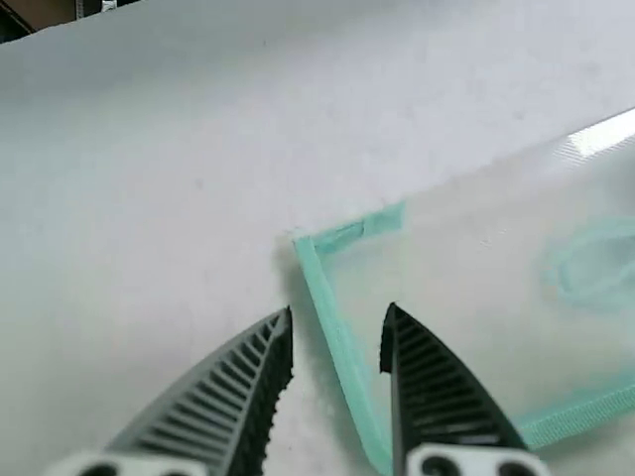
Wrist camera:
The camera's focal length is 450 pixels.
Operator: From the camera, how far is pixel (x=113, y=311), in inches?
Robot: 10.1 in
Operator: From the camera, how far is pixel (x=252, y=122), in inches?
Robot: 12.0 in
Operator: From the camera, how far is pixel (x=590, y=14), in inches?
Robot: 12.1 in
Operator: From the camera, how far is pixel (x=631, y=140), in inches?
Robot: 10.4 in
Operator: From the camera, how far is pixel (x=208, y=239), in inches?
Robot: 10.6 in
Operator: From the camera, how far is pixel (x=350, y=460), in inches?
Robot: 8.2 in
